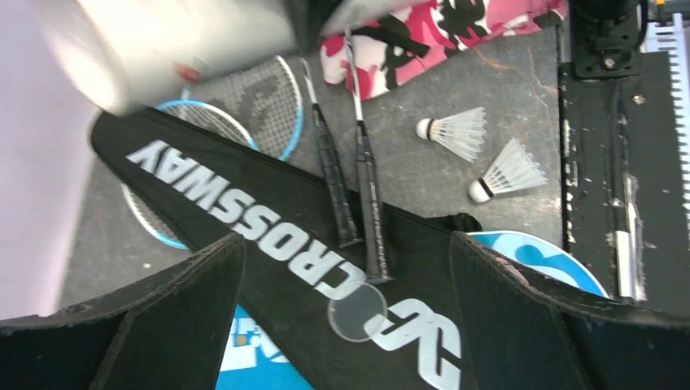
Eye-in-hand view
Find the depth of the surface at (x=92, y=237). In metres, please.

0.549 m

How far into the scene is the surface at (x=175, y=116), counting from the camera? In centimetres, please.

53.9 cm

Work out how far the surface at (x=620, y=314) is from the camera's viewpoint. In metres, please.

0.065 m

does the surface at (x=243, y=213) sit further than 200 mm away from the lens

yep

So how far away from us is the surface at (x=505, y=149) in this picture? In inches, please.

15.6 in

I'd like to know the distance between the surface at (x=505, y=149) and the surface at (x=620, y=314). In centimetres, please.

36.2 cm

